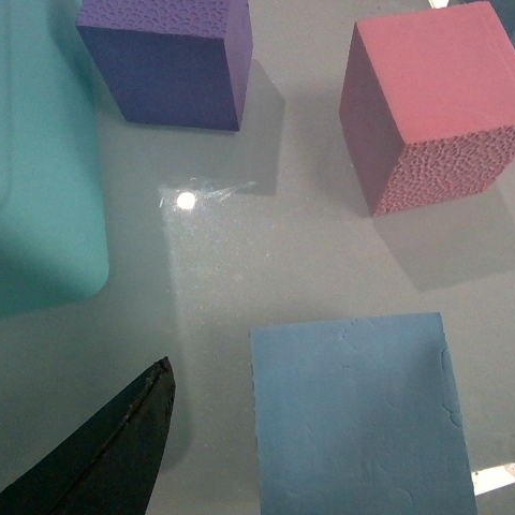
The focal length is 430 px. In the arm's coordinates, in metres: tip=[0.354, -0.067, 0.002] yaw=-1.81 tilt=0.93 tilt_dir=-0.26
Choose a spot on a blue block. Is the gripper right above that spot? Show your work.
Blue block: pixel (358, 428)
Going straight down, the gripper lands at: (325, 369)
Gap right in the image ≈ 0.009 m
Gap up in the image ≈ -0.015 m
Image right, in the arm's axes = (cos(yaw), sin(yaw)) = (cos(-1.81), sin(-1.81)) = (-0.237, -0.972)
Image up, in the arm's axes = (-sin(yaw), cos(yaw)) = (0.972, -0.237)
Move = gap right × image right + gap up × image up = 0.009 × (-0.237, -0.972) + (-0.015) × (0.972, -0.237) = (-0.017, -0.005) m
New position = tip + move = (0.354, -0.067) + (-0.017, -0.005) = (0.337, -0.072) m
Length of the move = √((-0.017)² + (-0.005)²) = 0.018 m
Lined up (within 0.02 m)? 0.018 < 0.02, so yes
